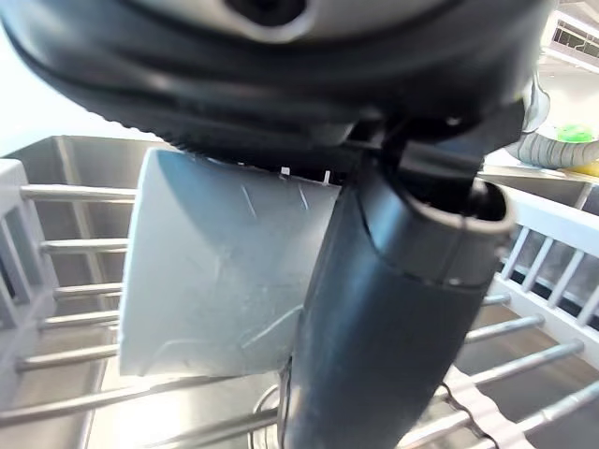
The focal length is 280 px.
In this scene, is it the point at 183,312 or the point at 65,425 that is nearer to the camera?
the point at 183,312

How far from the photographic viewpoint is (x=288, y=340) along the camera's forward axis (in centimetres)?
8.7

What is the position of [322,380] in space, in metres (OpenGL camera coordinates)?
(0.003, -0.036, -0.071)

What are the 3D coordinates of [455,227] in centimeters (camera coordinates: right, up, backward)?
(2.7, 0.1, -5.4)

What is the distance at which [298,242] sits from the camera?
0.275ft

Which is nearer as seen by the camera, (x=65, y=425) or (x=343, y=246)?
(x=343, y=246)

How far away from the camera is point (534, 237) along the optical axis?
24.7cm

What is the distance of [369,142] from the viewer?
62 mm

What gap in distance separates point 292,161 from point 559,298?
25.6 centimetres

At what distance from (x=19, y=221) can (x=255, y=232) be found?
15.2cm

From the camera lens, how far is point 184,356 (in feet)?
0.280

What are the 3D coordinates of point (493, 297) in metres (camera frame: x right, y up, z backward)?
(0.166, -0.058, -0.260)

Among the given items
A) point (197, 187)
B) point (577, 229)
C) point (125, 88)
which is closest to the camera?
point (125, 88)

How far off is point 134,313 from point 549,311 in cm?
27.5

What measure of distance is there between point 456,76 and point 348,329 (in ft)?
0.174

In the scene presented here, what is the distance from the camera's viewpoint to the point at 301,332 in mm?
79

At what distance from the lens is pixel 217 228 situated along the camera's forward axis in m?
0.080

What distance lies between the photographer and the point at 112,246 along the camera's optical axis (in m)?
0.184

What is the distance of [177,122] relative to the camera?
0.061m

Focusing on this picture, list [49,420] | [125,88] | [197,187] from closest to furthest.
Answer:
[125,88] < [197,187] < [49,420]

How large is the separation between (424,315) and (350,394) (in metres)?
0.027

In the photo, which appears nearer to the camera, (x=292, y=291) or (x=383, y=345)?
(x=383, y=345)

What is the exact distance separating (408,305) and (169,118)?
64 mm
